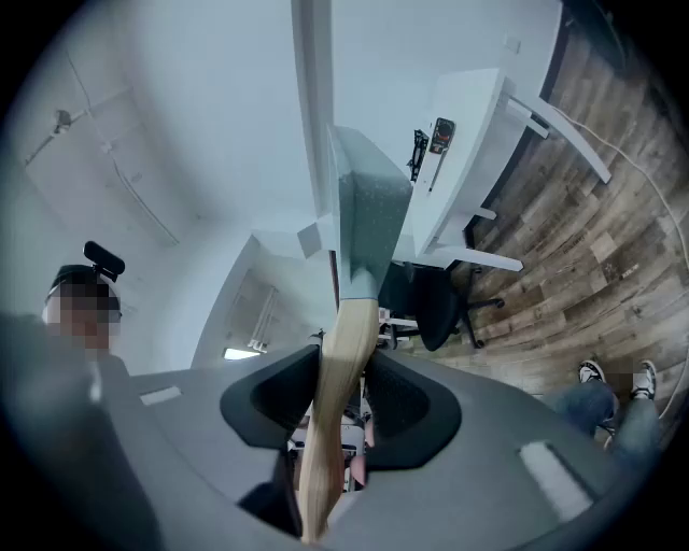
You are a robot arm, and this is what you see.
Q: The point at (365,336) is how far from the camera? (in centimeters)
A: About 8.6 centimeters.
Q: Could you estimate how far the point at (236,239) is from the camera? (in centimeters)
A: 147.0 centimeters, roughly.
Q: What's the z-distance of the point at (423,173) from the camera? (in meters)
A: Its depth is about 0.582 meters.
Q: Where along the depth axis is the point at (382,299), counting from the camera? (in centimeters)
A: The camera is 148.7 centimeters from the point at (382,299).
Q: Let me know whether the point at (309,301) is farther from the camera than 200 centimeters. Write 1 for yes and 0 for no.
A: 1
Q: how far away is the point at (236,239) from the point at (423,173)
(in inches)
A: Somewhere around 67.0 inches.
